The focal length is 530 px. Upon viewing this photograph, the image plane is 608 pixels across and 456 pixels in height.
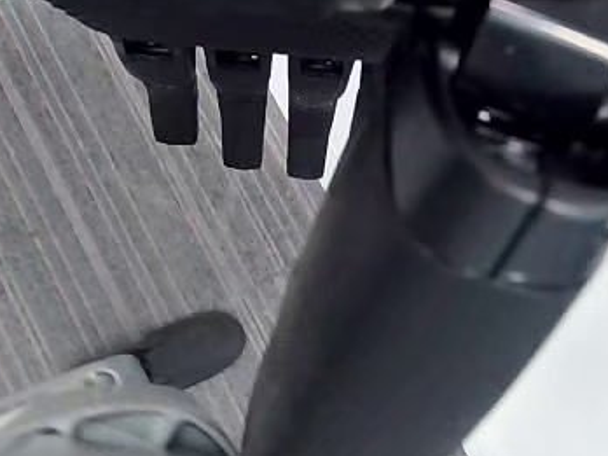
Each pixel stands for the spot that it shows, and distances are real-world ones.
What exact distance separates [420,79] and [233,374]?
580 millimetres

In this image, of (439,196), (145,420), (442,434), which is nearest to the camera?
(439,196)

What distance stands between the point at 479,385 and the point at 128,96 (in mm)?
605

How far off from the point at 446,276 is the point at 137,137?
59.4 cm

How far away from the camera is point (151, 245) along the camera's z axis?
23.39 inches

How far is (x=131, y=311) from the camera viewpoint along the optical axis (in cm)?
58.4

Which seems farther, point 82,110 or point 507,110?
point 82,110

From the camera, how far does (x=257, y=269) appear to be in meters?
0.619

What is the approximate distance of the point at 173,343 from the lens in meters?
0.585

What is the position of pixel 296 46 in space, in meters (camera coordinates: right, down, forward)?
(-0.001, -0.025, 0.070)

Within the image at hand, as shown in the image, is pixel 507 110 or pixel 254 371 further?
pixel 254 371

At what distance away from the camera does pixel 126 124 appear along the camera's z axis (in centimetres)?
60.1

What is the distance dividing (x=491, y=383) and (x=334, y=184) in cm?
3.3

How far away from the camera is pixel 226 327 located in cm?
60.0

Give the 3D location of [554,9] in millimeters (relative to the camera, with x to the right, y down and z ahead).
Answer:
(24, -21, 47)

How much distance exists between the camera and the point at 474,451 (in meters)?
0.626

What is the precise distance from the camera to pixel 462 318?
0.056 metres

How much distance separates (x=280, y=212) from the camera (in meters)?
0.631

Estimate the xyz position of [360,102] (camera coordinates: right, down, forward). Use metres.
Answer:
(0.007, -0.015, 0.060)

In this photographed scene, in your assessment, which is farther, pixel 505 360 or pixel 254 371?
pixel 254 371

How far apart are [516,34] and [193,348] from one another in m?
0.577

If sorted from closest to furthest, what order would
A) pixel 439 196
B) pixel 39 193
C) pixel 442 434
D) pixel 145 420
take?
pixel 439 196, pixel 442 434, pixel 145 420, pixel 39 193

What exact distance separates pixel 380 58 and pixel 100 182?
1.888ft
